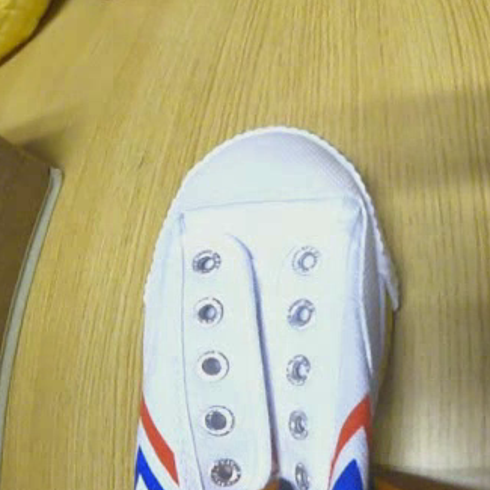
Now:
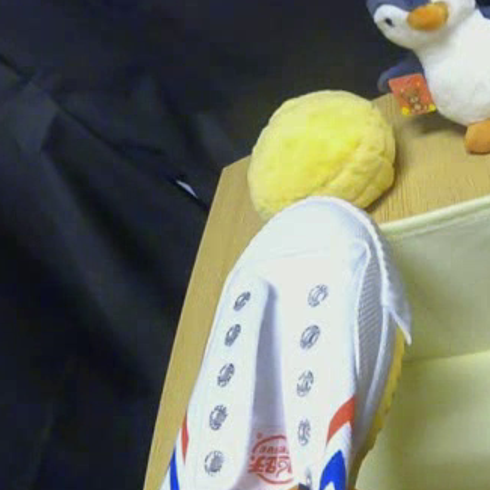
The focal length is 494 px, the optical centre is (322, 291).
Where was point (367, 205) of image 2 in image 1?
[2, 57]
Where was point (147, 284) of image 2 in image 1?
out of view
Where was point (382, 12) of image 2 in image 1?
out of view
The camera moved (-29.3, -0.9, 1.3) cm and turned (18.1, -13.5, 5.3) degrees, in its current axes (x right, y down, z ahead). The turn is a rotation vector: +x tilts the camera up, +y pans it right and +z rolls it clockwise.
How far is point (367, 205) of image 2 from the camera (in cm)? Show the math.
Same point in image 1: (2, 57)
Lens distortion: too large to triangulate
Depth by eye ≈ 50.1 cm
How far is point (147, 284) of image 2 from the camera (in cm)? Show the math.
Same point in image 1: out of view, so can't triangulate
Depth by eye ≈ 97.8 cm
